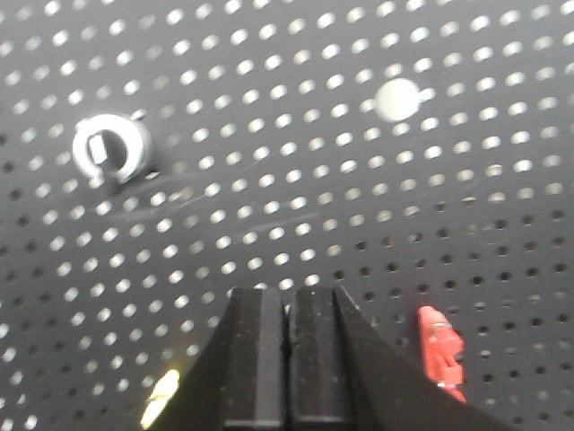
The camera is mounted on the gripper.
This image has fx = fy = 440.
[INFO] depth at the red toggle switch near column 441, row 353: 23.8 cm
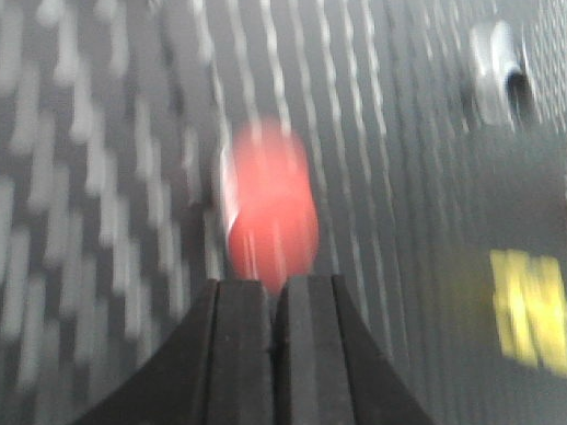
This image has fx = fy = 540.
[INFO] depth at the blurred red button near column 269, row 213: 17.4 cm
